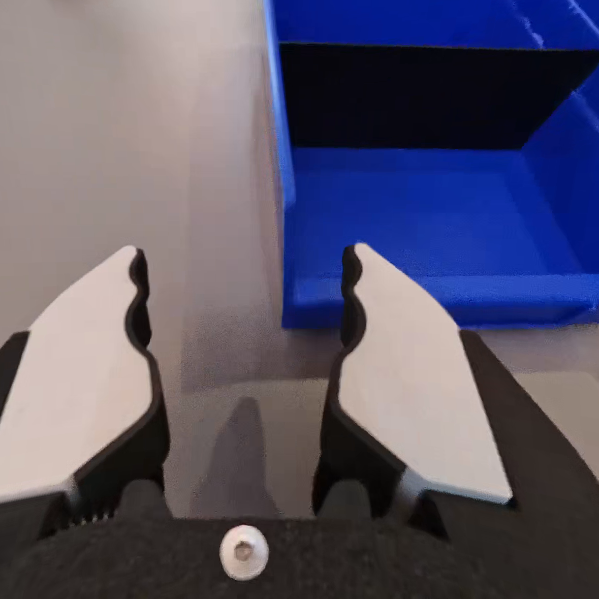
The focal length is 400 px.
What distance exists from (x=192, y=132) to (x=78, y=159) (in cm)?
8.3

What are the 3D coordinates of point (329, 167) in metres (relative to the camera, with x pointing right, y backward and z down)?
(0.018, -0.279, -0.095)

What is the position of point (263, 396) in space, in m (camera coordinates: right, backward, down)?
(-0.020, -0.202, 0.048)

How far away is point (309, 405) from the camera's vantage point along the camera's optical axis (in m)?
0.204

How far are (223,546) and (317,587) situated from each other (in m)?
0.012

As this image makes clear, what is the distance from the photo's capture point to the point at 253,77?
0.318m

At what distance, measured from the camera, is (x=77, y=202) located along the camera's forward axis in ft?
0.778

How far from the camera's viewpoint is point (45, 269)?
21.3cm

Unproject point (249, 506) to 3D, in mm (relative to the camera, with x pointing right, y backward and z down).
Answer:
(-24, -180, 91)

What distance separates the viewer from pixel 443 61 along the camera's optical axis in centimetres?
23.3

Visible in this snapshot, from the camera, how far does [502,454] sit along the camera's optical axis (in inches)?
2.79

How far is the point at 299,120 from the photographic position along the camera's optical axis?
0.850 ft

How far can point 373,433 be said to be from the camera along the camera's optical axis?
71 millimetres

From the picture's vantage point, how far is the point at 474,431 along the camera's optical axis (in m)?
0.074

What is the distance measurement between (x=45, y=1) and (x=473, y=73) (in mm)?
384
